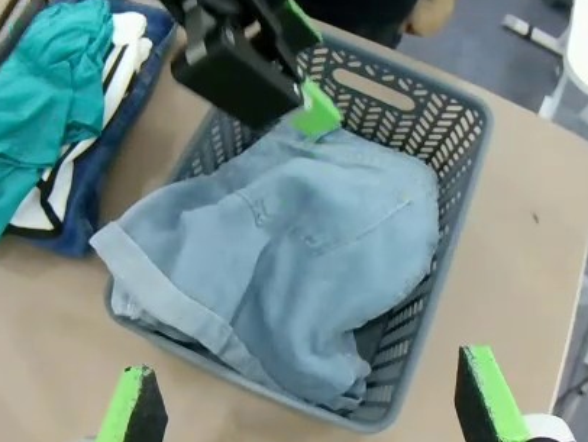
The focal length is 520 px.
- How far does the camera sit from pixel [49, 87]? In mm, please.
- 481 mm
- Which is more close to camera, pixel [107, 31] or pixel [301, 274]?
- pixel [301, 274]
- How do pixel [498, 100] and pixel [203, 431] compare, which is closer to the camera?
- pixel [203, 431]
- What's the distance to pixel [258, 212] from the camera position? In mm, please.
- 371 mm
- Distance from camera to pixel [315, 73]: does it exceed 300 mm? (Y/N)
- Y
